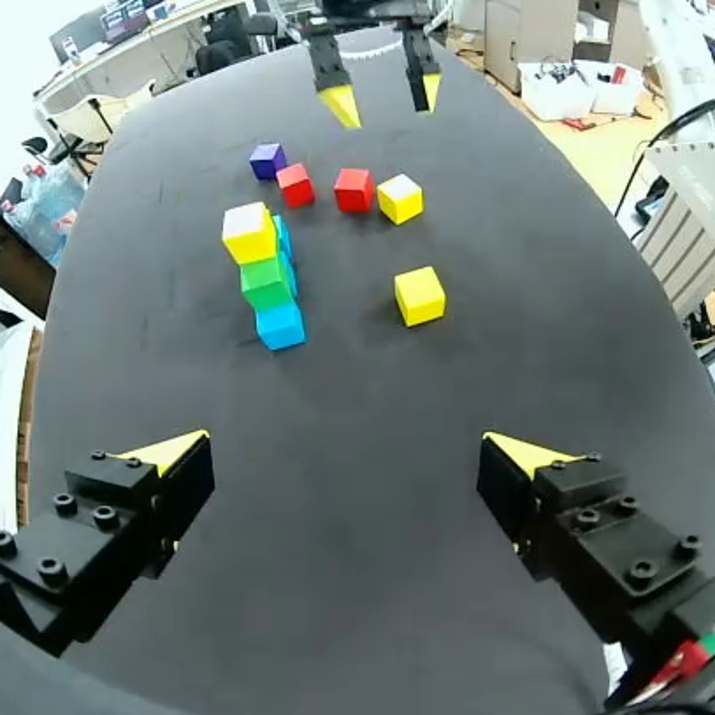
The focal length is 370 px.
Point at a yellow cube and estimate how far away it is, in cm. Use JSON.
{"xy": [418, 290], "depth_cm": 27.4}
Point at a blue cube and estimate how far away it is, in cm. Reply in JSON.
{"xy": [281, 322], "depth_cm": 27.6}
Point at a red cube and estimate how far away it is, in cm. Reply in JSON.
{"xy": [355, 181], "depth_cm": 34.5}
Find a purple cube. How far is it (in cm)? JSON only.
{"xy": [266, 158], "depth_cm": 38.8}
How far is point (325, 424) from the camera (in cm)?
26.3
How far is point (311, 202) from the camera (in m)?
0.381
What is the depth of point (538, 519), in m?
0.069
